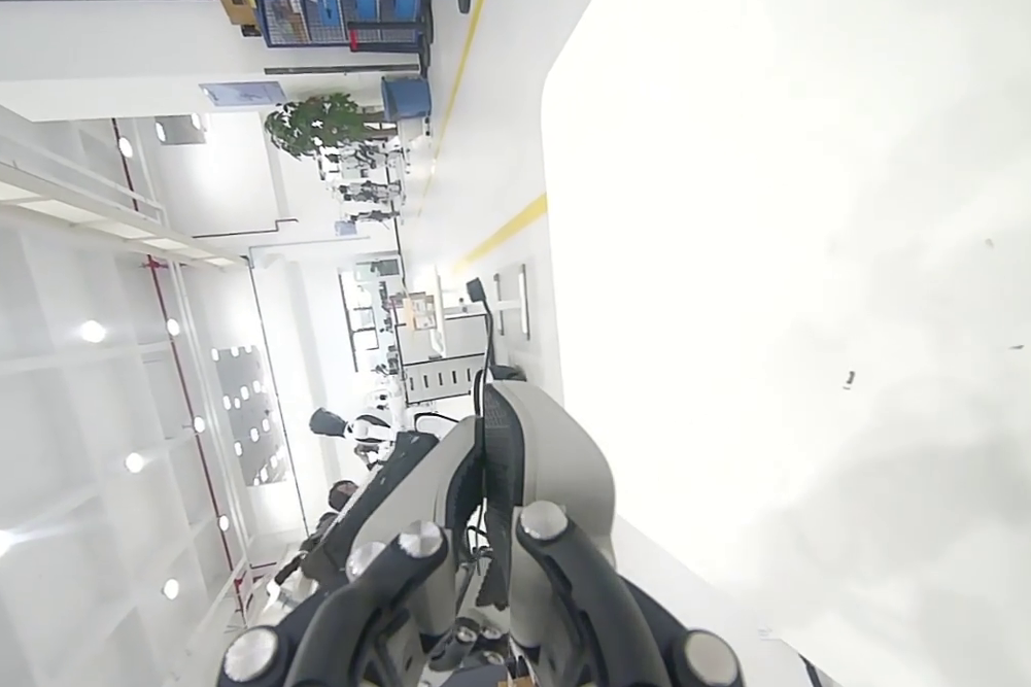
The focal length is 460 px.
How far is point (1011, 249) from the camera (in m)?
0.192
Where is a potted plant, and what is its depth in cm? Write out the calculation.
Position in the image: (332, 121)
Edges: (269, 136), (370, 112)
Apparent size = sqrt((370 - 269)^2 + (136 - 112)^2) = 104 px
Physical size ≈ 108.4 cm
Distance = focal length * physical size / apparent size = 460 * 108.4 / 104 = 479.5 cm
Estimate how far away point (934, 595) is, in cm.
24.4
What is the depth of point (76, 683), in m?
4.441
